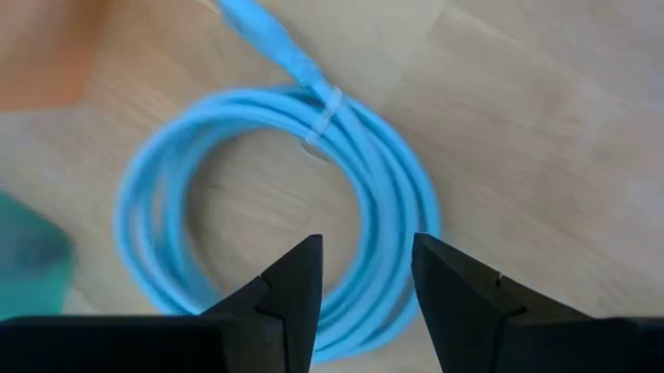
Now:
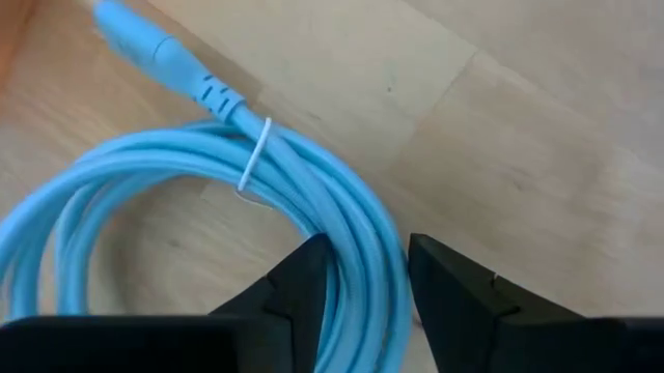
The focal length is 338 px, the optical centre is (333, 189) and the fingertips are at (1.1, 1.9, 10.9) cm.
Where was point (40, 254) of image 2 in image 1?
[151, 200]
